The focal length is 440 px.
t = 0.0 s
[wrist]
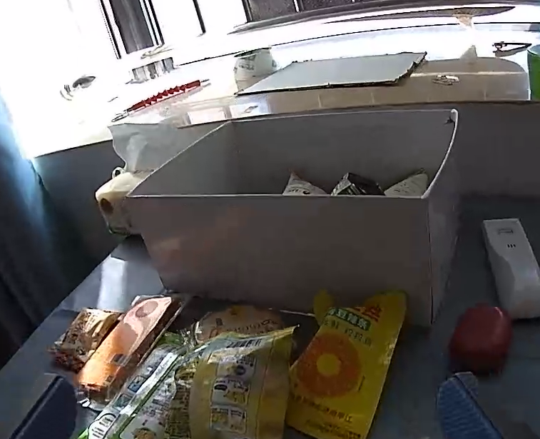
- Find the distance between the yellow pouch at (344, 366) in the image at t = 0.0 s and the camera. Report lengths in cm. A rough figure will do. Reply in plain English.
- The yellow pouch at (344, 366) in the image at t = 0.0 s has a depth from the camera of 29 cm.
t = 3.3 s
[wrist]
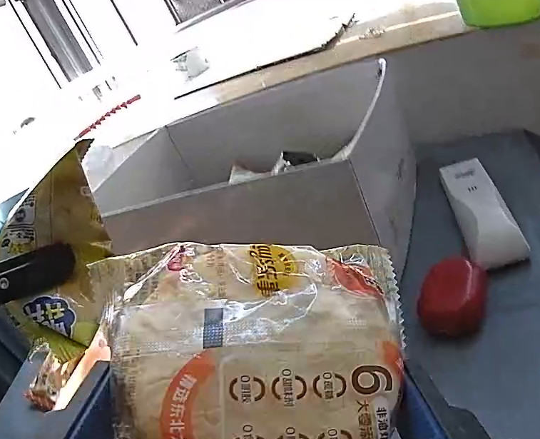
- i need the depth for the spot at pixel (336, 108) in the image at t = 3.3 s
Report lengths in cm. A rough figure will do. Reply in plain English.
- The distance between the camera and the spot at pixel (336, 108) in the image at t = 3.3 s comes out to 44 cm.
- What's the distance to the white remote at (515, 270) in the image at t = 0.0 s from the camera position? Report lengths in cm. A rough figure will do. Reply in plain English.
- The camera is separated from the white remote at (515, 270) in the image at t = 0.0 s by 33 cm.
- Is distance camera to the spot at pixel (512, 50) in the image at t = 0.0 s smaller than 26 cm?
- nope
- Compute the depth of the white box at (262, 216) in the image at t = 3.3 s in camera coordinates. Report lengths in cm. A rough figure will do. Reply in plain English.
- Measured from the camera, the white box at (262, 216) in the image at t = 3.3 s is 30 cm away.
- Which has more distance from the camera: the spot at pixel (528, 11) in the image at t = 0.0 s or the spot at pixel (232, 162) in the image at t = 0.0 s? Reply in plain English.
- Seen from the camera, of the spot at pixel (232, 162) in the image at t = 0.0 s and the spot at pixel (528, 11) in the image at t = 0.0 s the further one is the spot at pixel (528, 11) in the image at t = 0.0 s.
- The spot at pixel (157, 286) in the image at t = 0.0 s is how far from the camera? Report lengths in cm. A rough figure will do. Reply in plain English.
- The spot at pixel (157, 286) in the image at t = 0.0 s is at a depth of 48 cm.
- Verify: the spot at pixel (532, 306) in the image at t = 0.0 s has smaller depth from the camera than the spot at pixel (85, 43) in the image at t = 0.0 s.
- yep
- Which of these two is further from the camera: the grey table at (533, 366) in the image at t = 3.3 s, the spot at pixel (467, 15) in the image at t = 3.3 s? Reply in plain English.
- Of the grey table at (533, 366) in the image at t = 3.3 s and the spot at pixel (467, 15) in the image at t = 3.3 s, the camera is farther from the spot at pixel (467, 15) in the image at t = 3.3 s.
